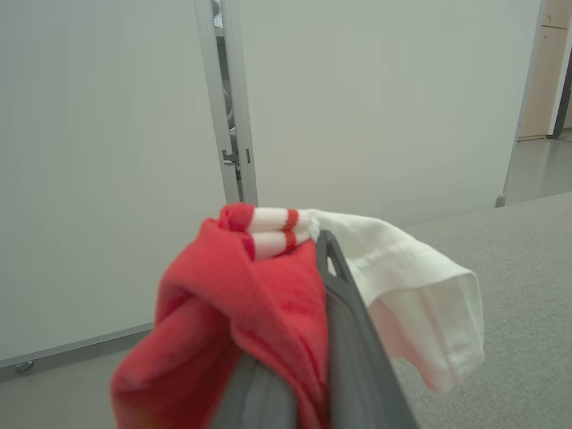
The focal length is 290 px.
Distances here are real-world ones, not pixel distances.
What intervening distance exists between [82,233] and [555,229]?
902 millimetres

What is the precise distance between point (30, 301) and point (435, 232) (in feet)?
2.78

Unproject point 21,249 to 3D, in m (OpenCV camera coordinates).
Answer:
(-0.540, 0.073, 0.611)

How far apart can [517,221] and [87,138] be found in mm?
826

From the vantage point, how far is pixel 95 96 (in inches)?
22.21

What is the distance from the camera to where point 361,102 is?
714 millimetres

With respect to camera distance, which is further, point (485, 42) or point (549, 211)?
point (485, 42)

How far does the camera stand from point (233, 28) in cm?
58.5

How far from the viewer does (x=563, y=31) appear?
7.712 feet

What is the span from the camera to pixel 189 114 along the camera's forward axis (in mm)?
622

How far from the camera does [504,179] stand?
3.125 feet

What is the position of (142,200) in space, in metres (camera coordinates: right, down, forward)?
(-0.311, -0.030, 0.652)

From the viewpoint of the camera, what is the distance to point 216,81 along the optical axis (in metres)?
0.62

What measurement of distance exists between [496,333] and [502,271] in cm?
12.5

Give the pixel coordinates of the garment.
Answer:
(257,298)

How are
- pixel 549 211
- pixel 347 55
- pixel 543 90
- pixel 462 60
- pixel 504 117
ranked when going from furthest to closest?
pixel 543 90
pixel 504 117
pixel 462 60
pixel 347 55
pixel 549 211

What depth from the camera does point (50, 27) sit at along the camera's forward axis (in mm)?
508

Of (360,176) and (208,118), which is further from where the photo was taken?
(360,176)
